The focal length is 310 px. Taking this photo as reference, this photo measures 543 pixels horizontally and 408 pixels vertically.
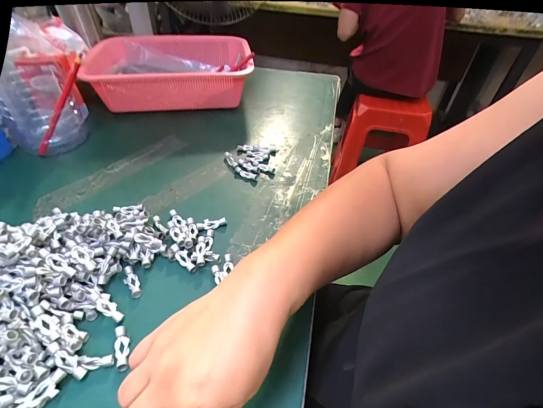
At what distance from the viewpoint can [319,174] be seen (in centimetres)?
46.6

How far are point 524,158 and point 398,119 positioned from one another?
116.9 cm

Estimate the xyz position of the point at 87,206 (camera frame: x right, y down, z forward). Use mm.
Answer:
(-239, 3, 396)

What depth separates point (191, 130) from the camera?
0.525m

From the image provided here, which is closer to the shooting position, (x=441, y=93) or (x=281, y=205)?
(x=281, y=205)

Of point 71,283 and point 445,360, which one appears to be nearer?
point 445,360

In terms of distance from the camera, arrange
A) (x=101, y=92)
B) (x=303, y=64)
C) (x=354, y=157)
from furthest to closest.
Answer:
(x=303, y=64) → (x=354, y=157) → (x=101, y=92)

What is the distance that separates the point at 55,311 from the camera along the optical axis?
10.92 inches

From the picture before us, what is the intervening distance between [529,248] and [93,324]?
335 mm

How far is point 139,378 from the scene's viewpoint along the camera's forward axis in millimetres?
199

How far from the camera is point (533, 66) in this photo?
57.46 inches

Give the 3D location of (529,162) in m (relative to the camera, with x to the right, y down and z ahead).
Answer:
(0.148, -0.024, 0.175)

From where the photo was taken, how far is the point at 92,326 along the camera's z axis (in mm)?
283

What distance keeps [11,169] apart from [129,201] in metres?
0.190

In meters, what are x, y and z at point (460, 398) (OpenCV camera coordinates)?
(0.084, 0.086, 0.135)

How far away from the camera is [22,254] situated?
284 millimetres

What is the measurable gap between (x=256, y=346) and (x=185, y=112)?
48.0 cm

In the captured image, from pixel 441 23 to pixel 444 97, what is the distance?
3.792 feet

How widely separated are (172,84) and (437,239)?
19.12 inches

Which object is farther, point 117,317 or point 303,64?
point 303,64

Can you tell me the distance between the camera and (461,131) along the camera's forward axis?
0.265 metres

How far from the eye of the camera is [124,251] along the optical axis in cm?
32.5

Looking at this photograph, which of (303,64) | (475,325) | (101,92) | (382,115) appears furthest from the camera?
(303,64)
